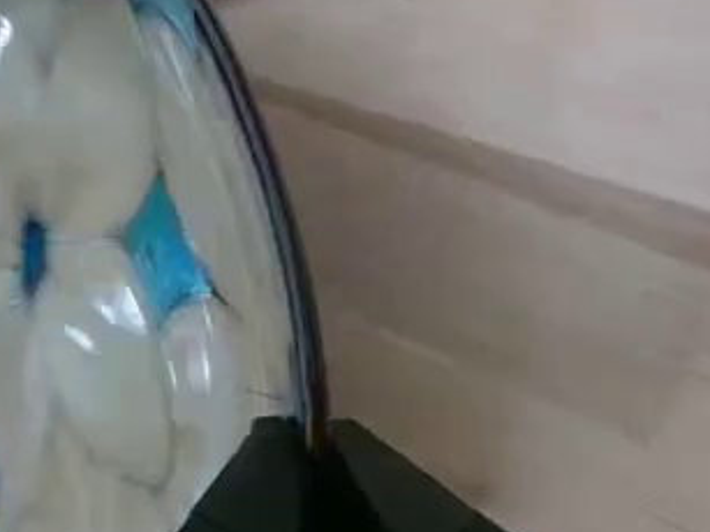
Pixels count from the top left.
**Question:** Distance of the dish at x=70, y=294 from the lens (millimeters)?
**Answer:** 176 mm

**Question:** Tell me how far it is between the dish at x=70, y=294 and the spot at pixel x=435, y=489. In millimeters, please.
**Answer:** 125 mm

**Question:** What's the camera's distance to the spot at pixel x=435, y=489 (millimeters)?
**Answer:** 81 mm

**Question:** How much farther off is the spot at pixel x=52, y=484 than the spot at pixel x=648, y=151 (millimeters)?
**Answer:** 28 mm

**Question:** Determine whether the spot at pixel x=301, y=216 is positioned farther from the camera than the spot at pixel x=678, y=294.
**Answer:** Yes

**Question:** need distance the spot at pixel x=616, y=371 to the spot at pixel x=678, y=294
In millimeters, please.
**Answer:** 18 mm

**Question:** How far back from the lens is the spot at pixel x=616, y=371 (millimeters)?
**Answer:** 155 mm

